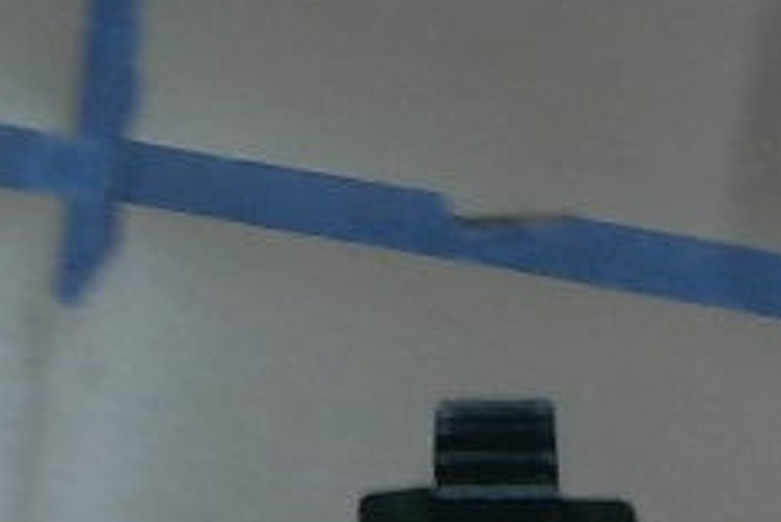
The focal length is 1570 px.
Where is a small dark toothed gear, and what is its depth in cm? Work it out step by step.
Position in the image: (496, 439)
Edge pixels: (432, 446), (557, 446)
Size in pixels = 557 - 432 = 125 px
Physical size ≈ 1.3 cm
Depth = focal length · physical size / size in pixels = 1570 · 1.3 / 125 = 16.3 cm
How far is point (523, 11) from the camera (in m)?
0.238
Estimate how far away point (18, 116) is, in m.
0.249
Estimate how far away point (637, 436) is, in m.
0.242
